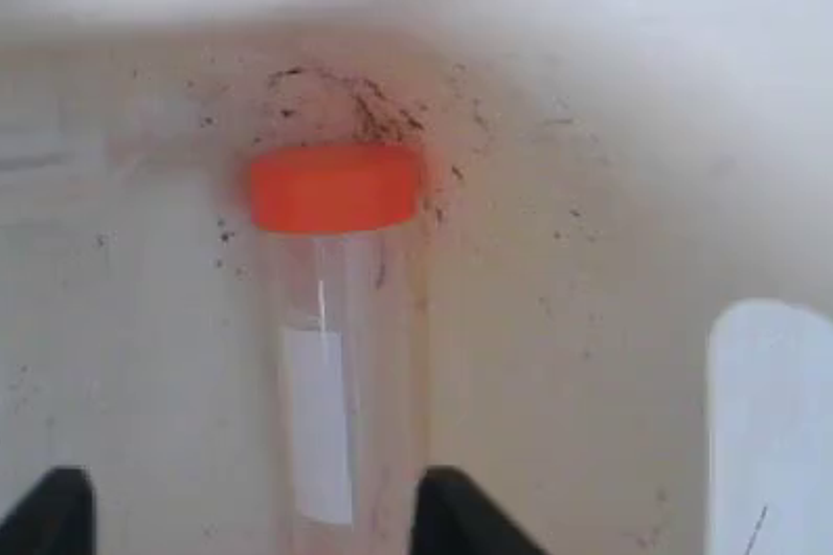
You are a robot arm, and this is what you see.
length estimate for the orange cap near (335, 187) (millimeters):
35
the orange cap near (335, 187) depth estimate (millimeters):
204
